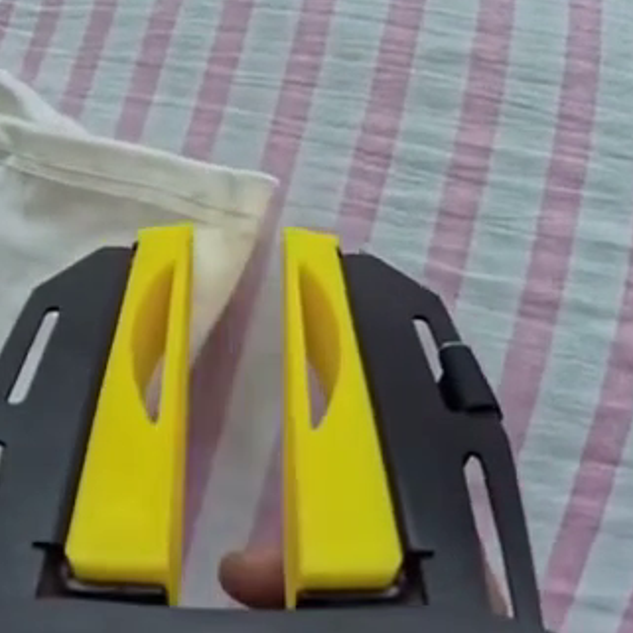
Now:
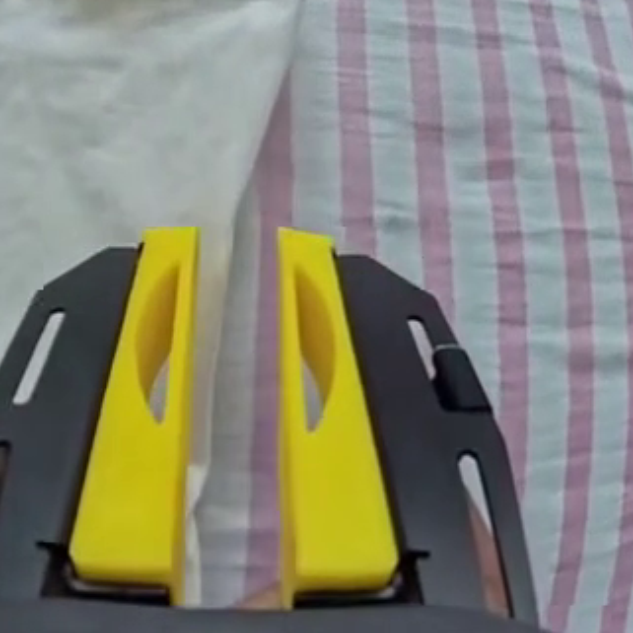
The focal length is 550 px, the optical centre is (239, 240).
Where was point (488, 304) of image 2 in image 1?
out of view
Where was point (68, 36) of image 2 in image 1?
[27, 226]
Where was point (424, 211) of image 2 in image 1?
hidden
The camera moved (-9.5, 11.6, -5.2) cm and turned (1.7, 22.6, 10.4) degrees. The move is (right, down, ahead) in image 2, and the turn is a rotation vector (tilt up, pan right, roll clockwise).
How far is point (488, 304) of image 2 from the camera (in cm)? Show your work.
Match in image 1: out of view, so can't triangulate
Depth by eye ≈ 22.5 cm
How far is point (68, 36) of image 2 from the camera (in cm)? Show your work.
Match in image 1: (27, 226)
Lens distortion: too large to triangulate
Depth by eye ≈ 22.5 cm
